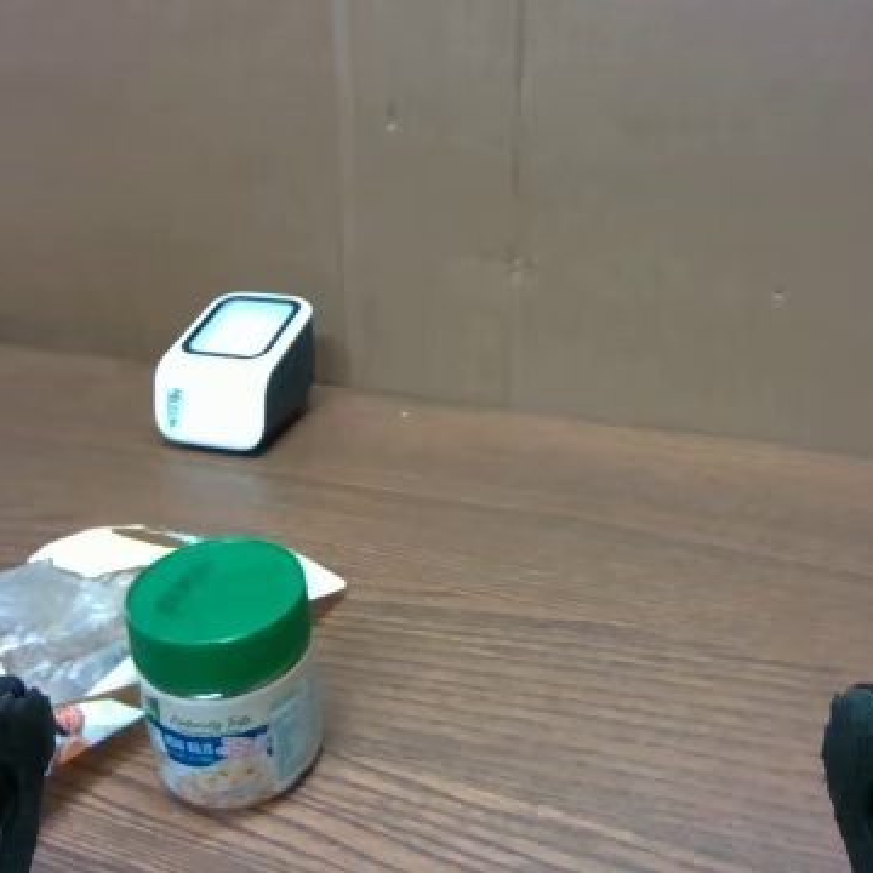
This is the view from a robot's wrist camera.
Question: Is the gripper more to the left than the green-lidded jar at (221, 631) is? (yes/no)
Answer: no

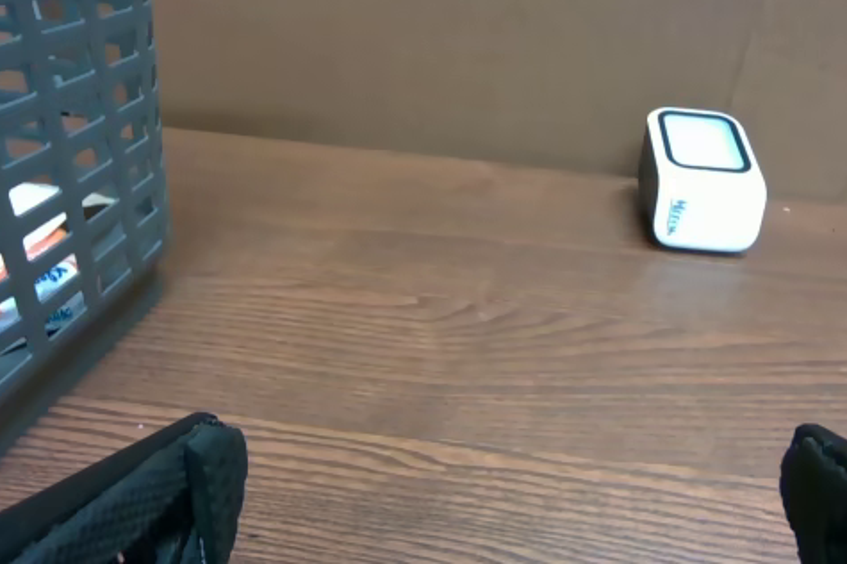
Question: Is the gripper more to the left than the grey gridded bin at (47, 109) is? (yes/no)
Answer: no

